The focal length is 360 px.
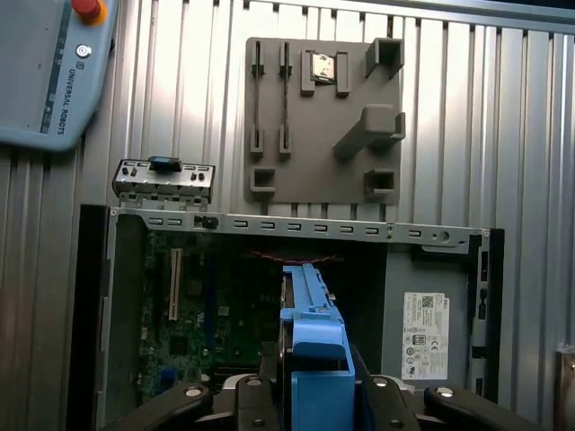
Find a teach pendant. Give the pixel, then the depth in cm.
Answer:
[49, 72], 41.7 cm

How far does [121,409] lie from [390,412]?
13.73 inches

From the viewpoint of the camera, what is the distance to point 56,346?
1.451ft

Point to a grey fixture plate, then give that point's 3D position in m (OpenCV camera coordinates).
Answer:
[319,117], at (0.042, -0.135, 0.464)

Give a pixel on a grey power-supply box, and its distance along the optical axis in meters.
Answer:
[427,328], 0.315 meters

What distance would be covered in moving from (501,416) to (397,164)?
0.412m

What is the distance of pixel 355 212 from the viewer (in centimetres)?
47.6

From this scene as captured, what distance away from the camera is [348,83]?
1.508 feet

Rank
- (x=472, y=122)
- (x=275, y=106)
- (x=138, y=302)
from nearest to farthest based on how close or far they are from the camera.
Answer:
(x=138, y=302), (x=275, y=106), (x=472, y=122)

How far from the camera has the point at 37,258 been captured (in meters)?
0.442

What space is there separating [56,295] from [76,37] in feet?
1.039

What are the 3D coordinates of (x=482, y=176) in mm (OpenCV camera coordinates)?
(272, -61, 492)

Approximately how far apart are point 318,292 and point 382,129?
0.216 m

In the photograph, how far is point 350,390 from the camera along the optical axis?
116 millimetres

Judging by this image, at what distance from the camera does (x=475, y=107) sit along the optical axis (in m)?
0.493

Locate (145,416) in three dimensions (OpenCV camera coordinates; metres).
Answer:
(-0.037, 0.051, 0.092)

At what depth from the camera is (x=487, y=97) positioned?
49.5 cm

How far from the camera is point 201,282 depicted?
435 mm

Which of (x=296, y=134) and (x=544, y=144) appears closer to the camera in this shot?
(x=296, y=134)

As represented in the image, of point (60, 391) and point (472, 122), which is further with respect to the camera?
point (472, 122)

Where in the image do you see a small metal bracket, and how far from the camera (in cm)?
(163, 175), 32.9 cm
